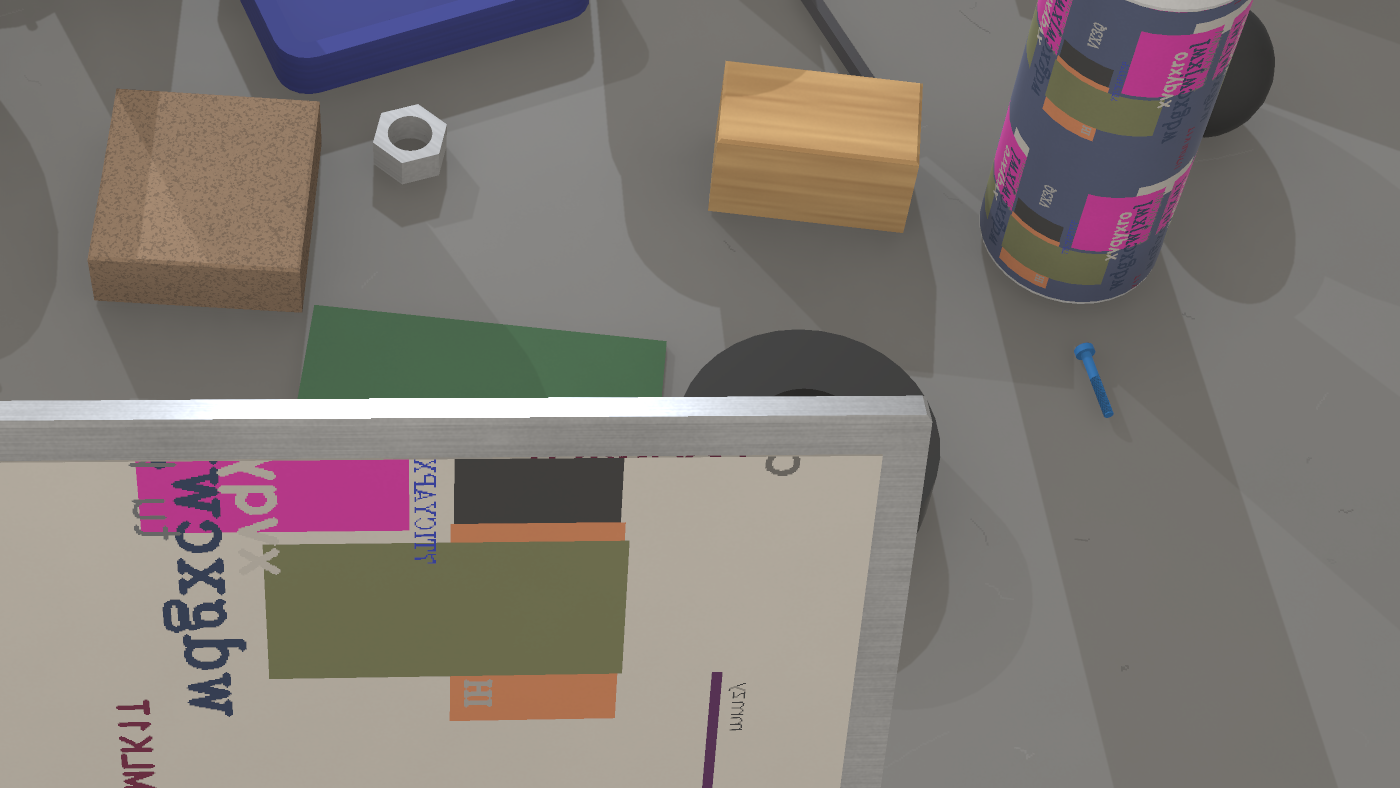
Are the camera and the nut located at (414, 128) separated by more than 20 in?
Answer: Yep.
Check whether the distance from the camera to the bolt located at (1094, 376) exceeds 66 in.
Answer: Nope.
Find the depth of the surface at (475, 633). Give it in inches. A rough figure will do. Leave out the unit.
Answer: 22
